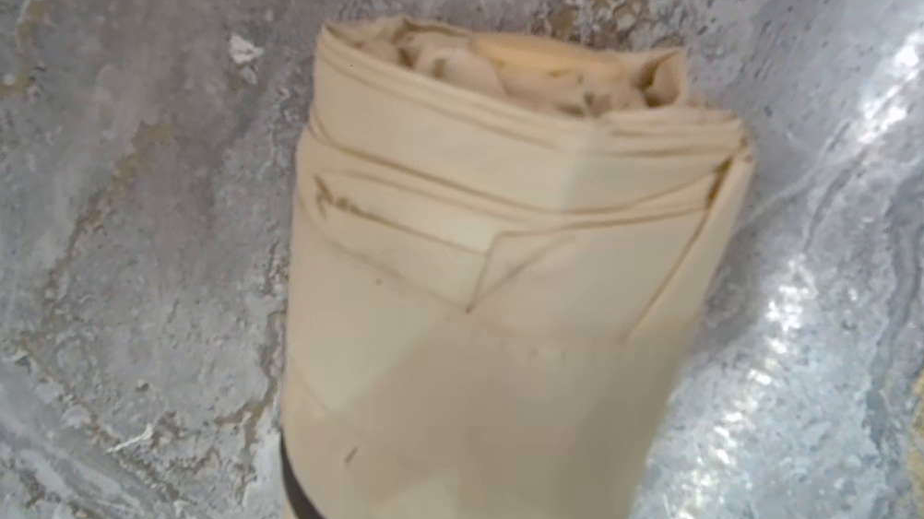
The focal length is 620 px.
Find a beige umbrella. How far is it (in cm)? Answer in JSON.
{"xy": [526, 178], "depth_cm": 7.5}
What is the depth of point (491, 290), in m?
0.081
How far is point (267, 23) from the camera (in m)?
0.121
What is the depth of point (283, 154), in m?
0.128
